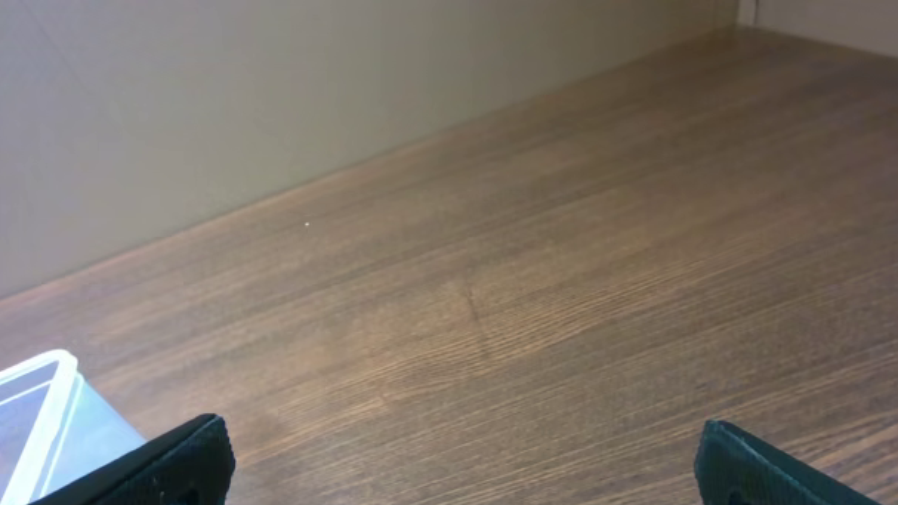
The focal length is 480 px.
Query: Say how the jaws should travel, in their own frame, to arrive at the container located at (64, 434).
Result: 18.9 cm left / 9.5 cm down / 9.8 cm forward.
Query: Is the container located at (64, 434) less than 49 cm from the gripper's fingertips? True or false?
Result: True.
